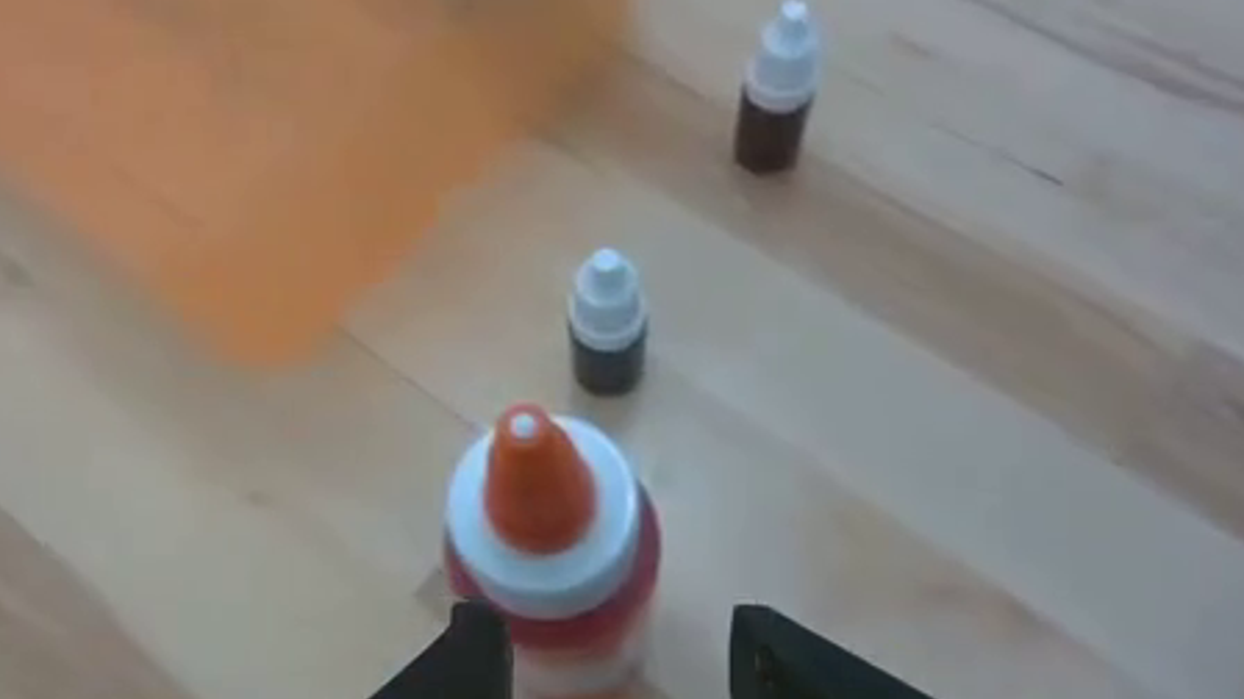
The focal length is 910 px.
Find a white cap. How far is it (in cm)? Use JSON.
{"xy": [603, 295], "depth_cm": 19.8}
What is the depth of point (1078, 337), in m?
0.231
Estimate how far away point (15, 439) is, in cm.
24.7
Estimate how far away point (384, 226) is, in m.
0.260
